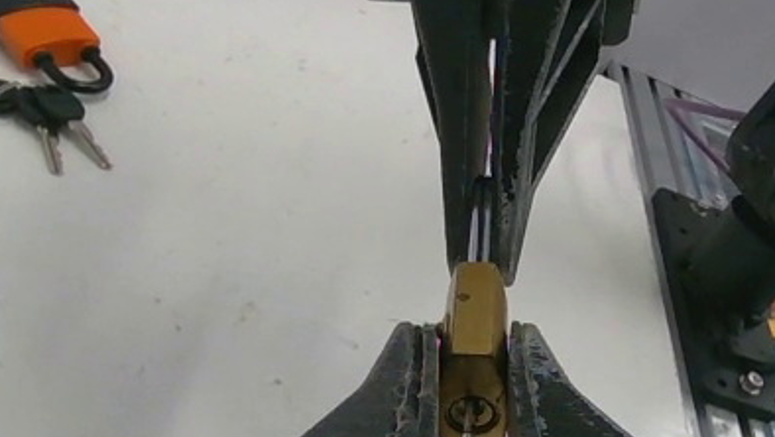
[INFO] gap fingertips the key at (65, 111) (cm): 31
